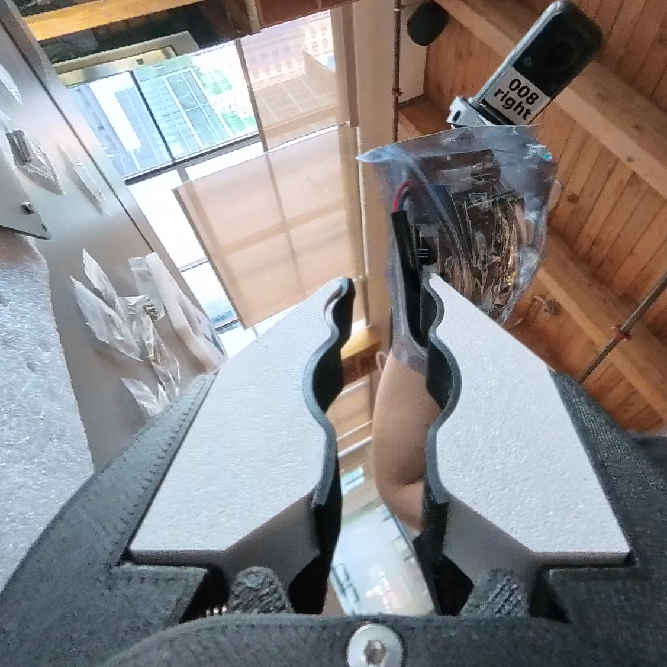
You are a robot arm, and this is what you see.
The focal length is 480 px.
Query: The spot at pixel (255,457) and the spot at pixel (575,338): how much farther off is the second one in cm?
Result: approximately 364.6 cm
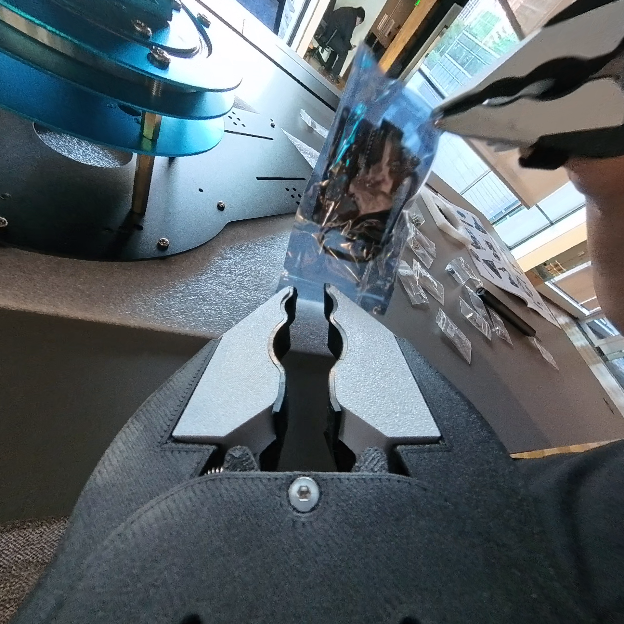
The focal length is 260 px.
Query: The spot at pixel (431,423) and the spot at pixel (81,218): how much farther off is the second one in cm?
Result: approximately 5.3 cm
